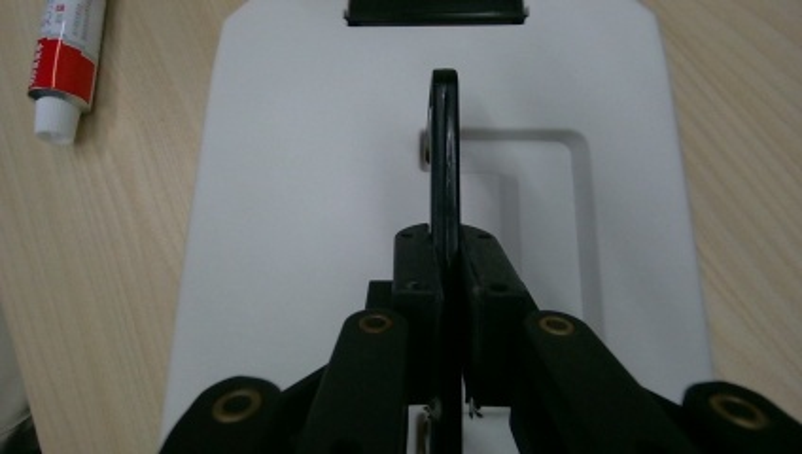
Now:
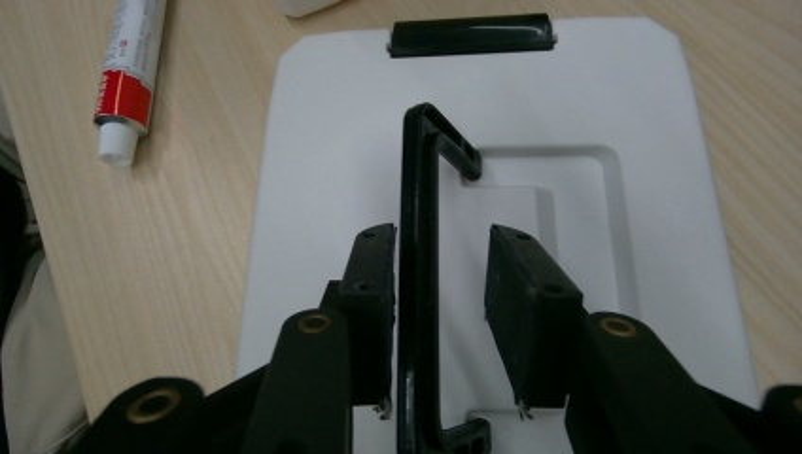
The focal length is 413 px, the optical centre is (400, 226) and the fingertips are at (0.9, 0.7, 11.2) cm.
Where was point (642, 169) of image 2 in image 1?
[610, 157]
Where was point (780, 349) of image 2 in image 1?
[738, 352]
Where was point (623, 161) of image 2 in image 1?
[592, 148]
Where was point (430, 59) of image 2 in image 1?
[391, 29]
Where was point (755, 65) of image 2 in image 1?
[729, 54]
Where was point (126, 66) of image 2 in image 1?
[64, 34]
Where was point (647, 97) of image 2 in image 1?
[619, 80]
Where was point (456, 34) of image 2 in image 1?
[420, 2]
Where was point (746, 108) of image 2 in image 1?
[717, 99]
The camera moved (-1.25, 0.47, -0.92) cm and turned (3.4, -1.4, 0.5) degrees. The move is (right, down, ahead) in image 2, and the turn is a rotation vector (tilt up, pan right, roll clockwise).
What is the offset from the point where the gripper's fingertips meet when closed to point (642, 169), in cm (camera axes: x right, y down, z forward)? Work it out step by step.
In image 1: (610, 157)
Lens distortion: small
With the camera's turn undone = (610, 157) rotated by (-3.4, 1.4, -0.5) degrees = (621, 179)
Shift in x = 621 - 642 = -21 px
Pixels from centre = 621 - 400 = 221 px
Depth = (focal length * move right - pixels from centre * move ahead) / shift = (413 * (-1.25) - 221 * (-0.92)) / (-21) = (-516.25 - (-203.32)) / (-21) = -312.93 / (-21) = 14.9 cm
Right of the camera = (x - centre x) * depth / focal length = (642 - 400) * 14.9 / 413 = 8.7 cm
Down from the camera = (y - centre y) * depth / focal length = (169 - 226) * 14.9 / 413 = -2.1 cm
From the fingertips = (right, down, depth) - fingertips = (8.7, -2.1, 14.9) - (0.9, 0.7, 11.2) = (7.8, -2.8, 3.7) cm
If I closed now, would that point be between the fingertips? no
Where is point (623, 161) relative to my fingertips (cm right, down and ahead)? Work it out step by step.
In image 1: (592, 148)
Lens distortion: small
With the camera's turn undone = (592, 148) rotated by (-3.4, 1.4, -0.5) degrees = (602, 171)
Shift in x = 602 - 623 = -21 px
Pixels from centre = 602 - 400 = 202 px
Depth = (focal length * move right - pixels from centre * move ahead) / shift = (413 * (-1.25) - 202 * (-0.92)) / (-21) = (-516.25 - (-185.84)) / (-21) = -330.41 / (-21) = 15.7 cm
Right of the camera = (x - centre x) * depth / focal length = (623 - 400) * 15.7 / 413 = 8.5 cm
Down from the camera = (y - centre y) * depth / focal length = (161 - 226) * 15.7 / 413 = -2.5 cm
From the fingertips = (right, down, depth) - fingertips = (8.5, -2.5, 15.7) - (0.9, 0.7, 11.2) = (7.6, -3.2, 4.5) cm
If I closed now, would that point be between the fingertips? no
